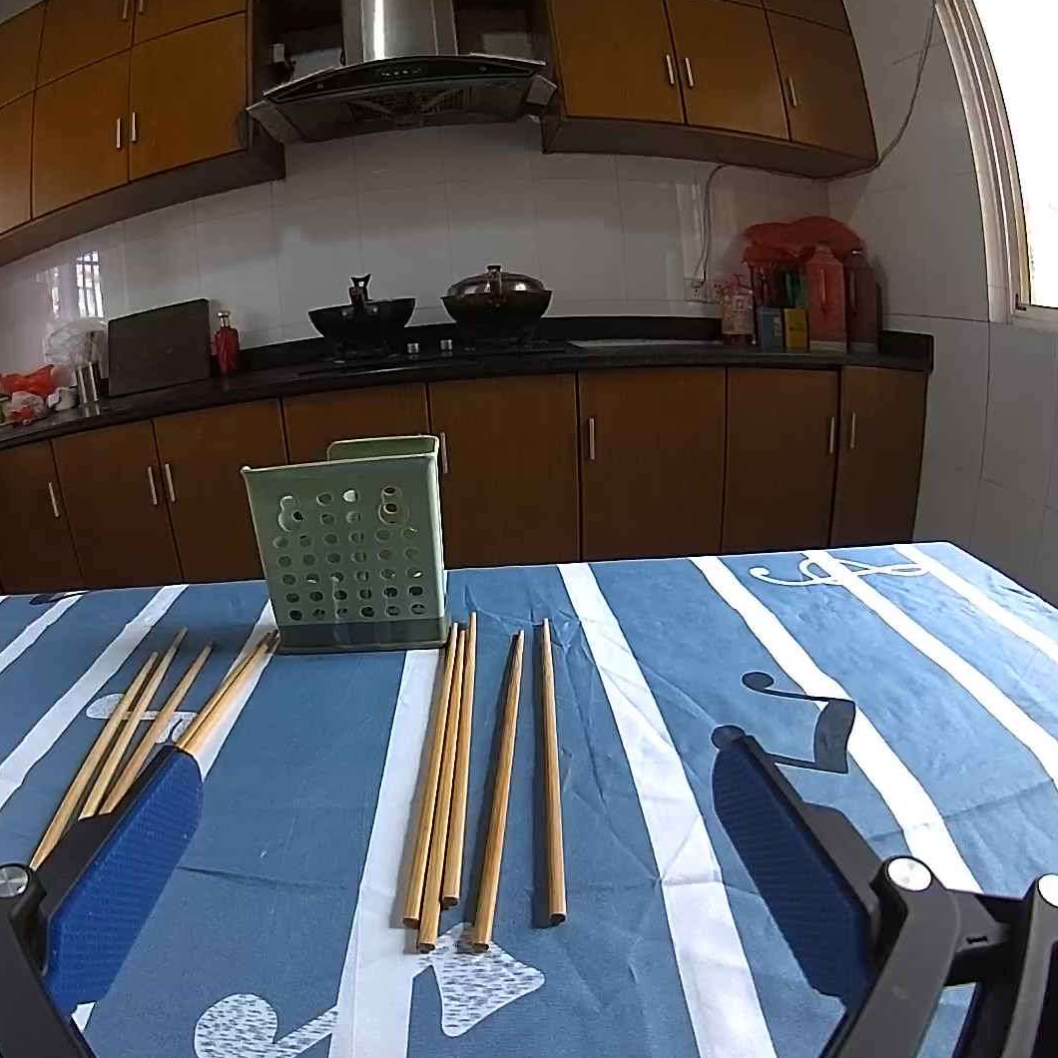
Query: If a marble started at the pale green perforated utensil holder at 351,528 and rolled straight toward the left edge of the photo, would it cross the photo's centre line? Answer in JSON.
Result: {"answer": "no"}
Query: Nudging the pale green perforated utensil holder at 351,528 so it sits further from the image's vertical centre line means moving it which way, left or right? Answer in JSON.
Result: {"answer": "left"}
